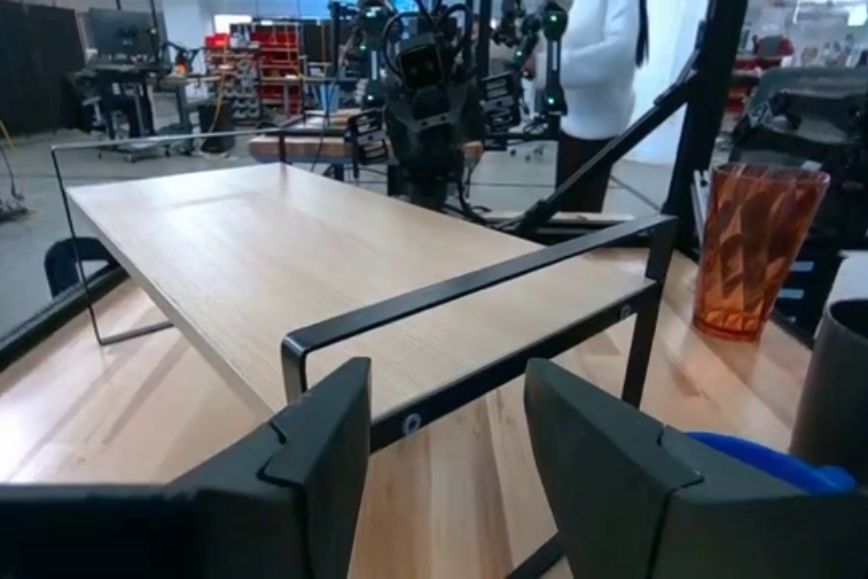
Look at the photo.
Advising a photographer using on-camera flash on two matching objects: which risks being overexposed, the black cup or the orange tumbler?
the black cup
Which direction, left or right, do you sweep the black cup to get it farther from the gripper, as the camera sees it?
right
